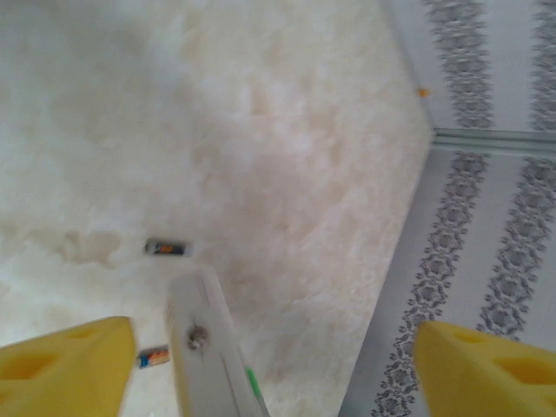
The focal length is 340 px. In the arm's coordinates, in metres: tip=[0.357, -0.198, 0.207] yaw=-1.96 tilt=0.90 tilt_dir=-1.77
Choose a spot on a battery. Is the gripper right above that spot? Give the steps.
Battery: pixel (166, 248)
Going straight down, the gripper lands at: (33, 207)
Error right in the picture ≈ 0.082 m
Error up in the picture ≈ -0.052 m
Picture right, in the arm's axes = (cos(yaw), sin(yaw)) = (cos(-1.96), sin(-1.96)) = (-0.379, -0.925)
Picture up, in the arm's axes = (-sin(yaw), cos(yaw)) = (0.925, -0.379)
Move = error right × picture right + error up × picture up = 0.082 × (-0.379, -0.925) + (-0.052) × (0.925, -0.379) = (-0.079, -0.056) m
New position = tip + move = (0.357, -0.198) + (-0.079, -0.056) = (0.278, -0.254) m
Length of the move = √((-0.079)² + (-0.056)²) = 0.097 m
Lined up (within 0.02 m)? 0.097 ≥ 0.02, so no
